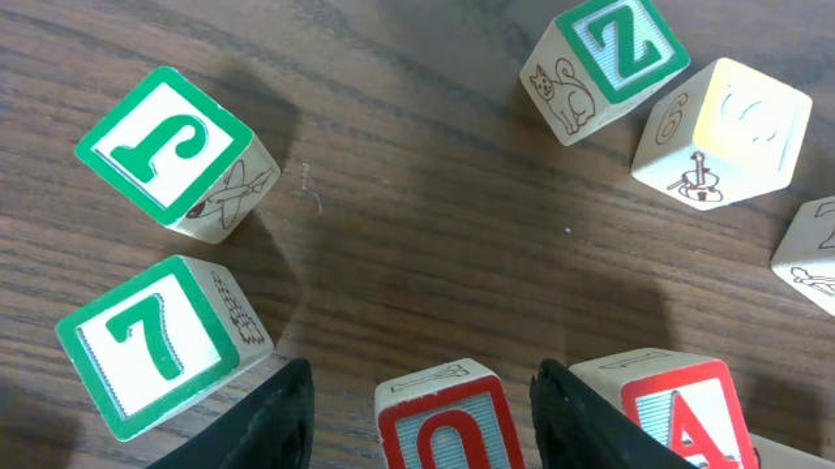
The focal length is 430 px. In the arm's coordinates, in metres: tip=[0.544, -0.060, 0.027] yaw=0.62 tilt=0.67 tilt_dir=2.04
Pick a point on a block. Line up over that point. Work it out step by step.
Block: pixel (170, 336)
Spot straight below the gripper: (414, 382)
Error right in the picture: about -0.055 m
Error up in the picture: about 0.010 m
Picture right, in the arm's axes = (cos(yaw), sin(yaw)) = (cos(0.62), sin(0.62)) = (0.814, 0.581)
Picture up, in the arm's axes = (-sin(yaw), cos(yaw)) = (-0.581, 0.814)
Move = error right * picture right + error up * picture up = -0.055 * (0.814, 0.581) + 0.010 * (-0.581, 0.814) = (-0.051, -0.024) m
Goal = tip + move = (0.544, -0.060) + (-0.051, -0.024) = (0.493, -0.084) m
Length of the move = sqrt((-0.051)^2 + (-0.024)^2) = 0.056 m
Already lined up (within 0.02 m)? 0.056 >= 0.02, so no
